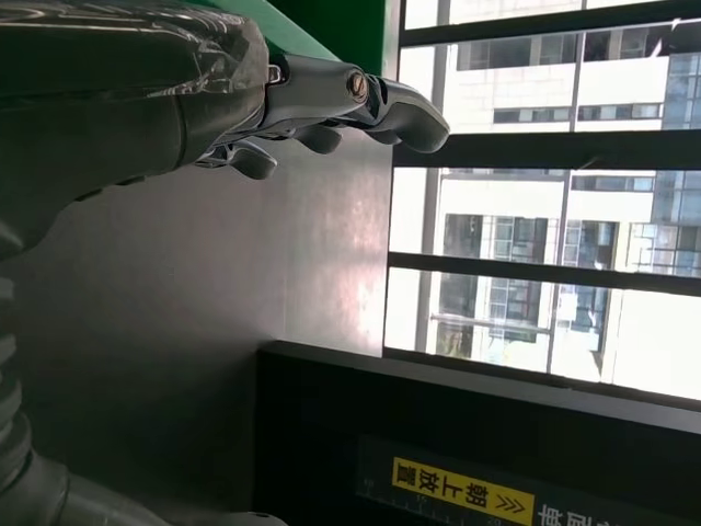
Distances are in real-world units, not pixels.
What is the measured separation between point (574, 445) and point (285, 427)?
7.48 inches

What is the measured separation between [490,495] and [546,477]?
35 mm

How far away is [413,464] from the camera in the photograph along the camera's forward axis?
0.308 m

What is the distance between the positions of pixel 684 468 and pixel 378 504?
177mm

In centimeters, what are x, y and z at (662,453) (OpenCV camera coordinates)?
(16.4, 10.1, 25.6)

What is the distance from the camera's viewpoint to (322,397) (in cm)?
33.1

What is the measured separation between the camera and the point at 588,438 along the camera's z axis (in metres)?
0.269

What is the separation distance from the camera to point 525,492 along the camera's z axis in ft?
0.926

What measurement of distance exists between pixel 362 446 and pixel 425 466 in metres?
0.044

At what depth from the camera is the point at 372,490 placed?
12.55 inches

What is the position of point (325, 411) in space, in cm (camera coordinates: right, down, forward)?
(-1.8, 10.4, 33.0)

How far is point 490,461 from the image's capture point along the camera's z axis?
28.9 centimetres

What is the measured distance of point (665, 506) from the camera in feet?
0.839

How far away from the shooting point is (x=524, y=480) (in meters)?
0.282

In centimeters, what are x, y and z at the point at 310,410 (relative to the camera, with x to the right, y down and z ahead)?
(-2.9, 10.5, 33.6)

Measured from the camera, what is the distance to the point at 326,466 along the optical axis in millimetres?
332

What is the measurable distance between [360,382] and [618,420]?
0.151 m
